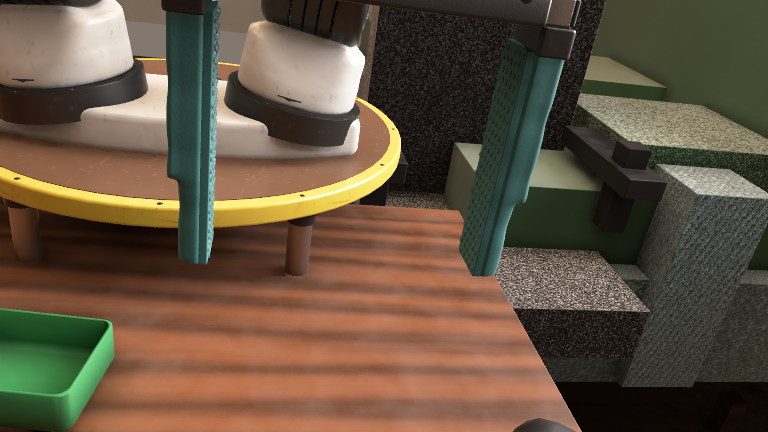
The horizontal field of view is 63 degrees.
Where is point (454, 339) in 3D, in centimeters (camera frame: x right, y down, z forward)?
(7.6, 13.4, 67.8)

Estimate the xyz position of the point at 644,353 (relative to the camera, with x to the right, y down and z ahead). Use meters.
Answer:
(0.568, 0.300, 1.364)

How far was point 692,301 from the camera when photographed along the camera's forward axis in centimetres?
131.4

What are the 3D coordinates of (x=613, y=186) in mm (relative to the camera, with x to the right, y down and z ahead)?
(442, -57, 1204)

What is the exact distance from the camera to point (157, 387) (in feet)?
1.822

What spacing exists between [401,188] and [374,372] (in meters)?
0.872

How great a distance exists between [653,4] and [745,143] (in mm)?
729

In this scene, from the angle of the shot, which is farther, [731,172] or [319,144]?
[731,172]

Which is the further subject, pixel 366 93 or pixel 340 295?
pixel 366 93

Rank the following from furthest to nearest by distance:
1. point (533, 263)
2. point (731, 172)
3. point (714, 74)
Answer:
1. point (714, 74)
2. point (731, 172)
3. point (533, 263)

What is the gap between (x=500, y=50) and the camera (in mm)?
1339

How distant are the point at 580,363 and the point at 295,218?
37.88 inches

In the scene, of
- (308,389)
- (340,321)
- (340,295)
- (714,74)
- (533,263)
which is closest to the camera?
(308,389)

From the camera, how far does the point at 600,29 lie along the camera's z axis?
2.251 m

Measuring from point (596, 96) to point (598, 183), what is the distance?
410mm

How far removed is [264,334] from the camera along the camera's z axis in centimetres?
64.1

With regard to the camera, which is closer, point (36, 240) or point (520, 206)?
point (36, 240)

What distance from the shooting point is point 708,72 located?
1.687 metres

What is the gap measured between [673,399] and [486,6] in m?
1.946

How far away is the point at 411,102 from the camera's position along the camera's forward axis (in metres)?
1.363

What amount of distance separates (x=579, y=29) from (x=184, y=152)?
127.8cm

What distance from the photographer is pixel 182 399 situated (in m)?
0.547

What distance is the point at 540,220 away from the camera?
1.284 metres
